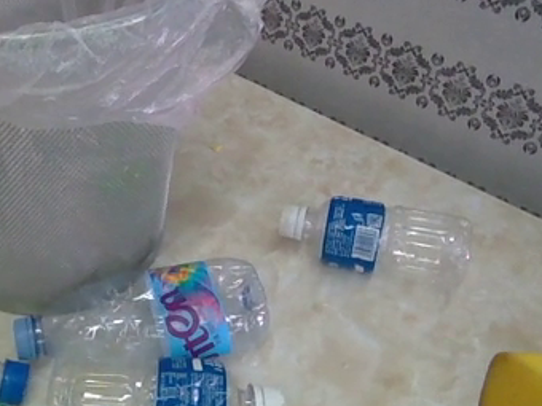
pixel (236, 53) depth value: 42.7 centimetres
pixel (106, 387) depth from viewpoint: 47.3 centimetres
estimated 3D distance, pixel (118, 346) to pixel (106, 387): 3.3 centimetres
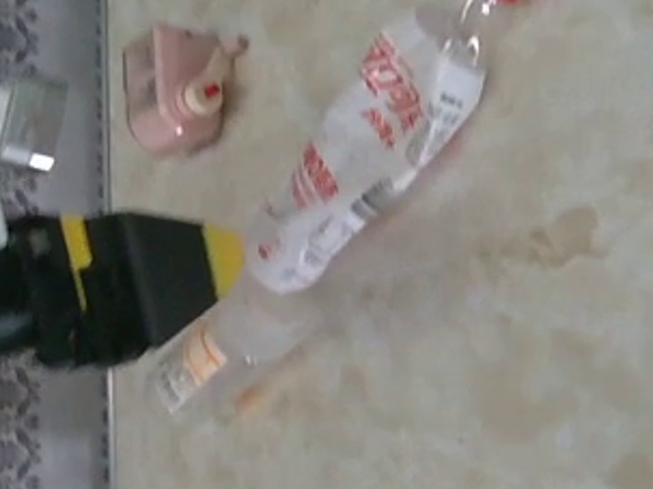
pixel (63, 395) depth value: 86.7 centimetres
pixel (356, 113) depth from viewpoint: 47.8 centimetres
estimated 3D distance, pixel (220, 184) to pixel (72, 470): 38.4 centimetres
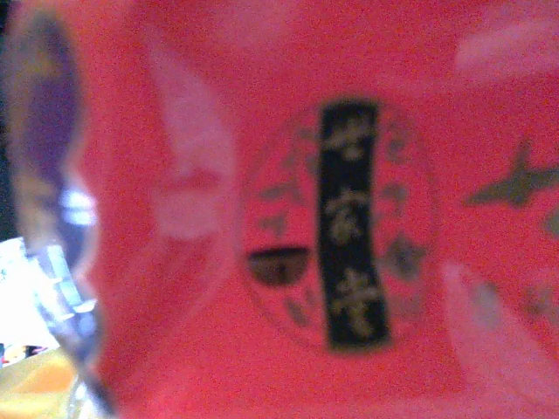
pixel (1, 292) depth value: 59.8 centimetres
